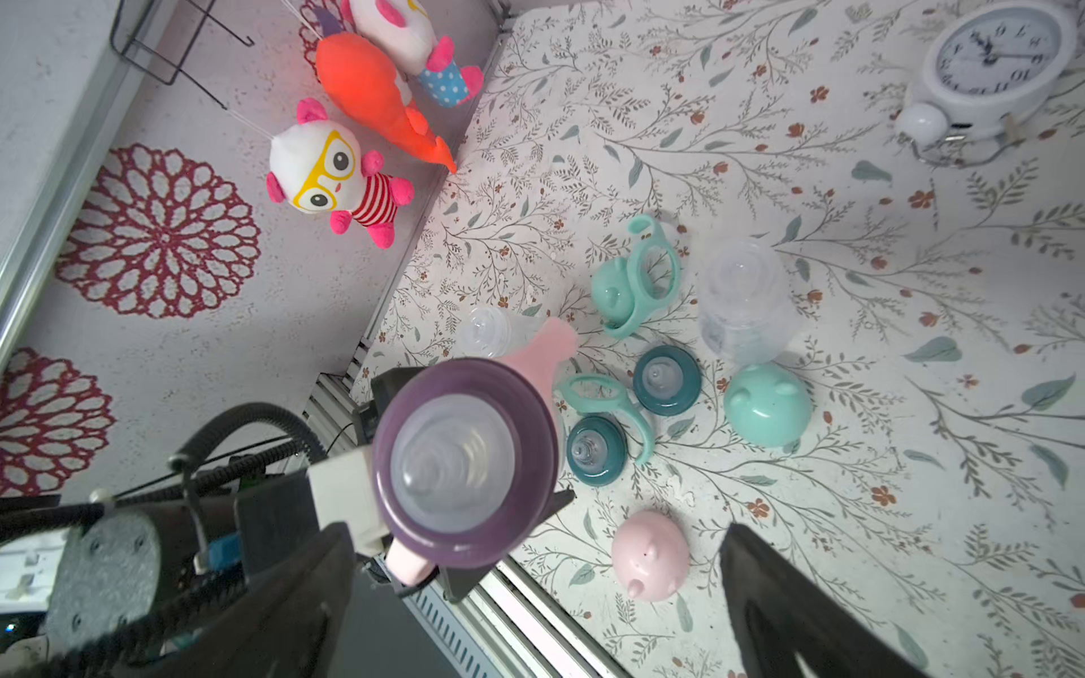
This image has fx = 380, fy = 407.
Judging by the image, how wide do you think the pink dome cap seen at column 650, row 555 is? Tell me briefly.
71 mm or so.
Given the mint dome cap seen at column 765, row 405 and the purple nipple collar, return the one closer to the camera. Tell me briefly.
Closer: the purple nipple collar
